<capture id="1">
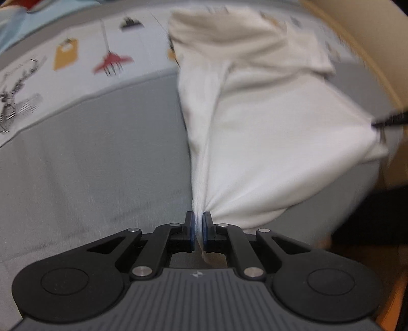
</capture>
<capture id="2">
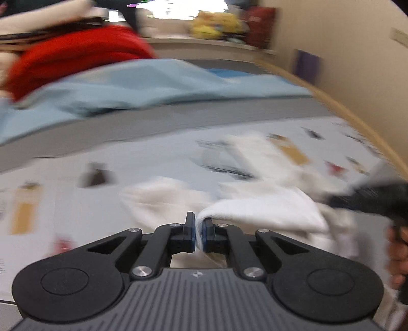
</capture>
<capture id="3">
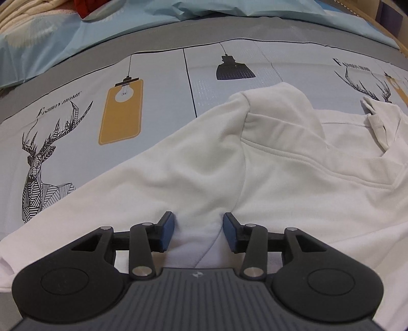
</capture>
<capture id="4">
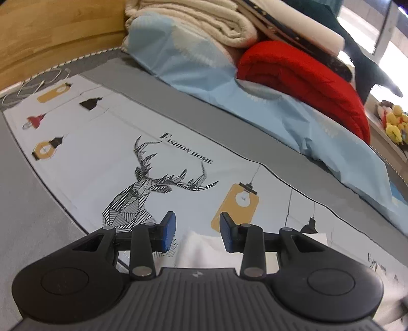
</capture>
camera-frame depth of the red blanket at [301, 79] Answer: Close to 0.489 metres.
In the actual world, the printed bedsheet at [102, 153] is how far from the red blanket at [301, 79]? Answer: ~0.594 metres
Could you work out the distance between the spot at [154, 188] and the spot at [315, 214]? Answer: It comes to 0.354 metres.
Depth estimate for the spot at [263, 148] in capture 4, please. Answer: Estimated at 0.487 metres.
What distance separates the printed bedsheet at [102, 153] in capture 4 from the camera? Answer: It's 0.344 metres away.
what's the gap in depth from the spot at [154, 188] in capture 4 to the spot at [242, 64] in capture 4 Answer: Around 0.245 metres, I think.
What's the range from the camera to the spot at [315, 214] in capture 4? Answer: It's roughly 0.372 metres from the lens.
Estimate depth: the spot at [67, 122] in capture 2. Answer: Approximately 0.459 metres.
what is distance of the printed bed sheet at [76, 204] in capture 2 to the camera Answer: 0.281 metres.
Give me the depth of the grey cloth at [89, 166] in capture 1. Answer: It's about 0.226 metres away.
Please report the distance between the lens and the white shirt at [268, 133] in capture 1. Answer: About 0.246 metres.
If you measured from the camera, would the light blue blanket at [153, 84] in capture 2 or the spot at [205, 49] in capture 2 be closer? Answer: It's the light blue blanket at [153, 84] in capture 2.
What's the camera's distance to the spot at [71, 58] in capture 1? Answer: Estimated at 0.286 metres.
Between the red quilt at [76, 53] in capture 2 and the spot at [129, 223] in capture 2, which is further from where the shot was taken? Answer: Farther: the red quilt at [76, 53] in capture 2
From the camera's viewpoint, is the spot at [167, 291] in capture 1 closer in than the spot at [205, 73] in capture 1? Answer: yes
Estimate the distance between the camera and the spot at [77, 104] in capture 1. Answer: It's roughly 0.252 metres from the lens.
